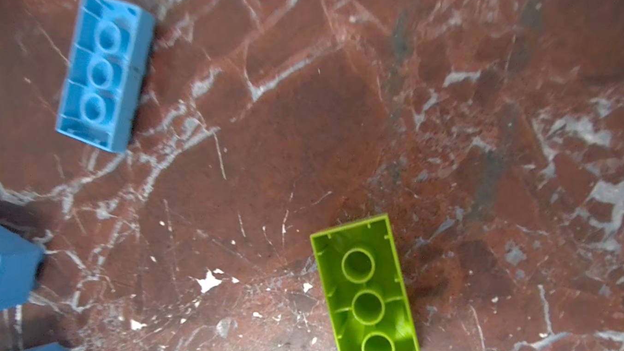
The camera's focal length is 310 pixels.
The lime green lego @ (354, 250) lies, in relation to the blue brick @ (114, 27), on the right side of it in the image.
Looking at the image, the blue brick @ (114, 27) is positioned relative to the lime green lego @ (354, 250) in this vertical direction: up.
